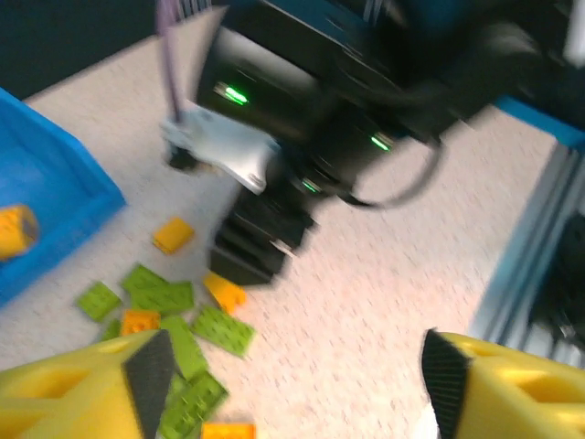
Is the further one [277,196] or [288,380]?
[288,380]

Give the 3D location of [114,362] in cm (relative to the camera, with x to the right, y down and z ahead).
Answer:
(-3.5, 2.9, 7.0)

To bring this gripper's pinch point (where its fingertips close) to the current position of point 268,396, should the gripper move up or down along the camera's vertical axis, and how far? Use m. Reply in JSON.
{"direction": "down", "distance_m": 0.142}

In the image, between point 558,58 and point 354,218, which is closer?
point 558,58

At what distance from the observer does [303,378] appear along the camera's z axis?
0.363 m

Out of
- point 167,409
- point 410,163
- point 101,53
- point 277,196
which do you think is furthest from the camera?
point 101,53

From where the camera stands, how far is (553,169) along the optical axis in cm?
55.4

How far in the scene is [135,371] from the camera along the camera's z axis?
2.90 inches

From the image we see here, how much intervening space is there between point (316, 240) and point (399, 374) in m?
0.179

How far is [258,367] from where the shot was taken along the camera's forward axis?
0.366 metres

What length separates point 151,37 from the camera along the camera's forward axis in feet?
2.211

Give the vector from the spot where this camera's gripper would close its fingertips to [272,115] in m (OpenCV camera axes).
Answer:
(-0.011, -0.087, 0.089)

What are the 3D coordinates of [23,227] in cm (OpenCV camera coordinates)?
(-30.6, 0.9, 40.0)

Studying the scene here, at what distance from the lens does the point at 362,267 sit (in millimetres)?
437

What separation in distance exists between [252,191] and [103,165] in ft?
1.107

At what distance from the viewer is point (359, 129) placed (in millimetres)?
196

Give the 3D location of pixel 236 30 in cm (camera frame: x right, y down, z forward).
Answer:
(-2.5, -8.3, 15.6)

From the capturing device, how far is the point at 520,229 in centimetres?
48.5

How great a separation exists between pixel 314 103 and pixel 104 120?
482 mm

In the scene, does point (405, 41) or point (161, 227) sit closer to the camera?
point (405, 41)

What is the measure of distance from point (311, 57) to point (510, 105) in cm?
62.7

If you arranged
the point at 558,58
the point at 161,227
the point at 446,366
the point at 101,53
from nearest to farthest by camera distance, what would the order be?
the point at 446,366 → the point at 558,58 → the point at 161,227 → the point at 101,53

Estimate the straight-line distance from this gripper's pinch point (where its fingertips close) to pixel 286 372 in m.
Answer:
0.298

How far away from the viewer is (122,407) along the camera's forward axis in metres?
0.068

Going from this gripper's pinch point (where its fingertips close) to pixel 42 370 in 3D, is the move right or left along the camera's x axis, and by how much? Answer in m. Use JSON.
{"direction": "left", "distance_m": 0.050}

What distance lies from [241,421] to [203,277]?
0.516ft

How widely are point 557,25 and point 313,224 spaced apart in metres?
0.186
